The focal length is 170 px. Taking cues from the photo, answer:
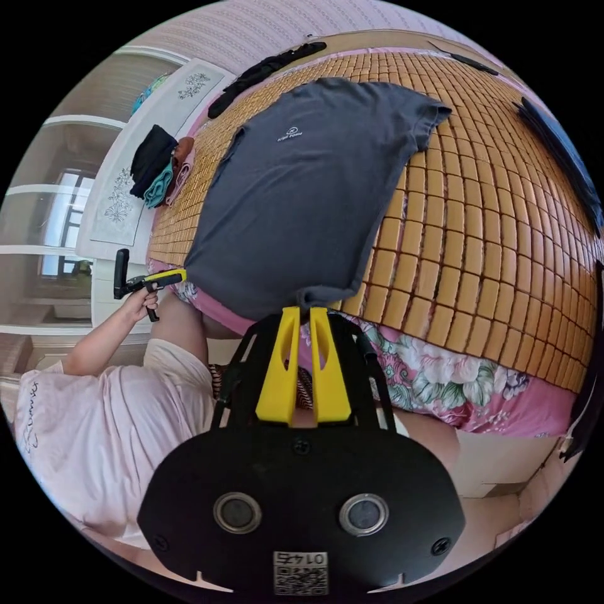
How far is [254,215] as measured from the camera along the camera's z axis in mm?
295

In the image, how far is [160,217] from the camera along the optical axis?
0.763 metres

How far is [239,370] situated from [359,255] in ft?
0.597

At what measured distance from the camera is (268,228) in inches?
10.84

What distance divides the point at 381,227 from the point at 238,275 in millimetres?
248

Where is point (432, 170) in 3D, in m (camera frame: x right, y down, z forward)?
(0.166, -0.175, 0.147)

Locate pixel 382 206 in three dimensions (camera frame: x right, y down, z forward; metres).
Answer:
(0.097, -0.122, 0.182)

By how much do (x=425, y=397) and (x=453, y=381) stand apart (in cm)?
3.9

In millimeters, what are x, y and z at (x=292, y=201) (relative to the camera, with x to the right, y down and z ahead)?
(-18, -168, 253)

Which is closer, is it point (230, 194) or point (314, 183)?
point (314, 183)

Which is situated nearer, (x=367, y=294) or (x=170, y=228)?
(x=367, y=294)

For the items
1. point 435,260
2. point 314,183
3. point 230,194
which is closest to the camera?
point 435,260

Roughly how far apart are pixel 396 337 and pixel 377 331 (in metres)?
0.023

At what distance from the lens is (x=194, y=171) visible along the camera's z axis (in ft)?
1.718

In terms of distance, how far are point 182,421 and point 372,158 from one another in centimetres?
53.6

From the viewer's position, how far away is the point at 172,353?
15.58 inches

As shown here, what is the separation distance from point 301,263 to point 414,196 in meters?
0.175

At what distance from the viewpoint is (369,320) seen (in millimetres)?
197

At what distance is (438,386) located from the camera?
0.153 meters

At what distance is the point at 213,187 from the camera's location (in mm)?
389

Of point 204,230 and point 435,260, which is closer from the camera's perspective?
point 435,260

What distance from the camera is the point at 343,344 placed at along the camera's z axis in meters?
0.086

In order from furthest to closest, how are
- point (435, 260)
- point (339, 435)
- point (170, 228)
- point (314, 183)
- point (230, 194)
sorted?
1. point (170, 228)
2. point (230, 194)
3. point (314, 183)
4. point (435, 260)
5. point (339, 435)
